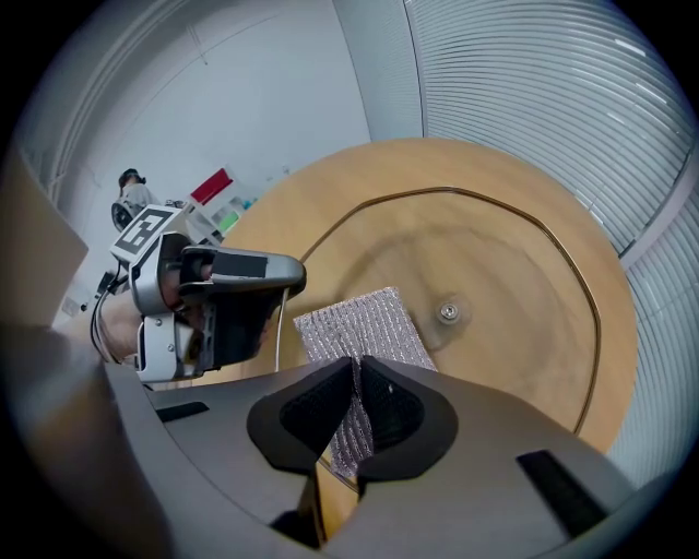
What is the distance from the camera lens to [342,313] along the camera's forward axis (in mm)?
128

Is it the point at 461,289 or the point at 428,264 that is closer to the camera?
the point at 461,289

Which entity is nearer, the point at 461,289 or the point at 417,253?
the point at 461,289

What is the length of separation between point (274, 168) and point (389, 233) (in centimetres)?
215.2

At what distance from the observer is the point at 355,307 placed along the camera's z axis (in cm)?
13.0

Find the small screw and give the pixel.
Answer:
(449, 313)

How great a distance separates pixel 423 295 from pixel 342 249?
0.14 m

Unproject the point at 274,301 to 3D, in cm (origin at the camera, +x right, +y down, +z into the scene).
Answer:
(-7.9, 2.3, 15.0)

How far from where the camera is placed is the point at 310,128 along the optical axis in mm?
1369

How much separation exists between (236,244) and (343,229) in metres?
0.28

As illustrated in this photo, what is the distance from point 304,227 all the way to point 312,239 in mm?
48

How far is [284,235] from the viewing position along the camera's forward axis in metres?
0.31

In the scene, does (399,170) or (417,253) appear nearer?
(417,253)

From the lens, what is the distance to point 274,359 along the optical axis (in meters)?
0.18

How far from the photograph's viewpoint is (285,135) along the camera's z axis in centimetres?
138.0

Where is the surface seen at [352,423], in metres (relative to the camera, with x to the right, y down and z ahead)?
(-0.003, 0.109, 0.101)

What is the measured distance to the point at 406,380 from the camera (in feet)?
0.24

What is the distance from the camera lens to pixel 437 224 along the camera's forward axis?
0.24 meters
